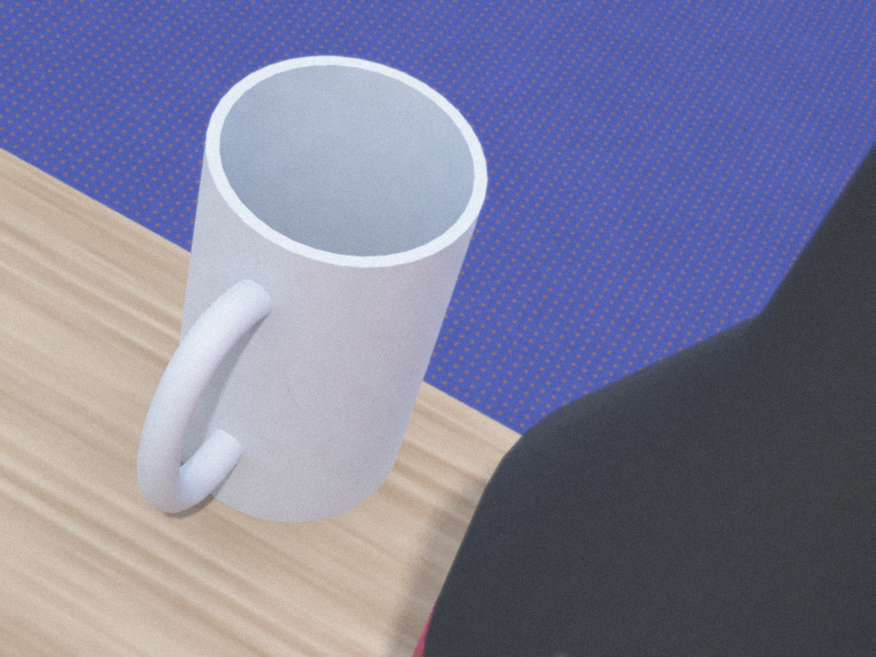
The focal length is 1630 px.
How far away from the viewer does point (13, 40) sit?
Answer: 1.69 m
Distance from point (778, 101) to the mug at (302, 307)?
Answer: 1.59 m
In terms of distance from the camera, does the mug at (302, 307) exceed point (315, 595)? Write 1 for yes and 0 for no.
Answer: 0
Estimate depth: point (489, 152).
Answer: 1.73 m
